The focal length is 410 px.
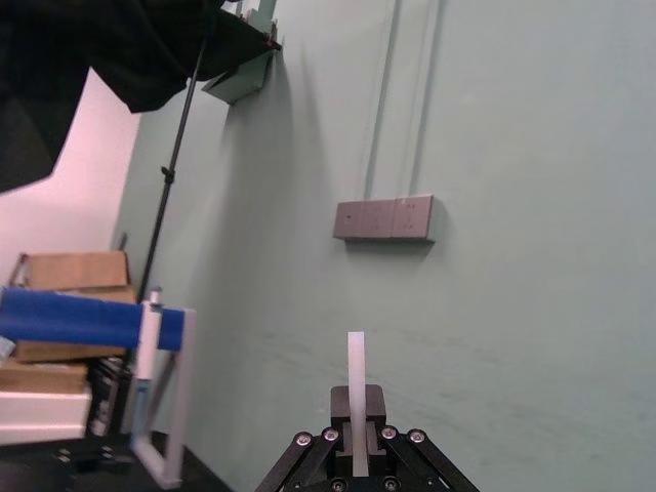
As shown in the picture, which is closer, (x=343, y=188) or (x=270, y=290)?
(x=343, y=188)

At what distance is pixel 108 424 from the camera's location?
1371 mm

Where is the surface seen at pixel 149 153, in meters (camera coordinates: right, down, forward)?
(-1.056, -0.574, 2.318)

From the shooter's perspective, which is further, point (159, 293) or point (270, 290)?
point (270, 290)

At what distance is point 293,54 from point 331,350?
0.986 metres

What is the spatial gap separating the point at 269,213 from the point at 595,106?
2.862 feet

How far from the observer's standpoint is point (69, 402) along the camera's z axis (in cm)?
148.0

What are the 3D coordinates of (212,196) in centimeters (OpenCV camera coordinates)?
(-46.3, -21.8, 156.4)

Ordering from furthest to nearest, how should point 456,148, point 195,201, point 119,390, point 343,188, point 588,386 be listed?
point 195,201
point 119,390
point 343,188
point 456,148
point 588,386

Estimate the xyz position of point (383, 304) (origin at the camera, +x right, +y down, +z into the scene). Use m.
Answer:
(0.110, 0.111, 0.856)

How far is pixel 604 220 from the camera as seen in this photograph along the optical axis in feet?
1.954

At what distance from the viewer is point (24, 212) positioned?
2.228m

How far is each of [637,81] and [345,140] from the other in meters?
0.622

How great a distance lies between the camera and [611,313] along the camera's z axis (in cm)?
56.5

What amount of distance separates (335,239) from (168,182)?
0.530 metres

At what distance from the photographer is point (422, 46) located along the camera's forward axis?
0.927 metres

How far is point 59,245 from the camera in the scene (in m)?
2.341

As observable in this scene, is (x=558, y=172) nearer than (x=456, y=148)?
Yes

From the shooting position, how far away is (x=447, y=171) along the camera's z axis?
2.663ft

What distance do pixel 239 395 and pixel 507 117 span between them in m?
0.982

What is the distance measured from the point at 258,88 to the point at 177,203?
25.88 inches

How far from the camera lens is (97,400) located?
1.575m

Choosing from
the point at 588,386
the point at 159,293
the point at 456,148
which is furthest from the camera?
the point at 456,148
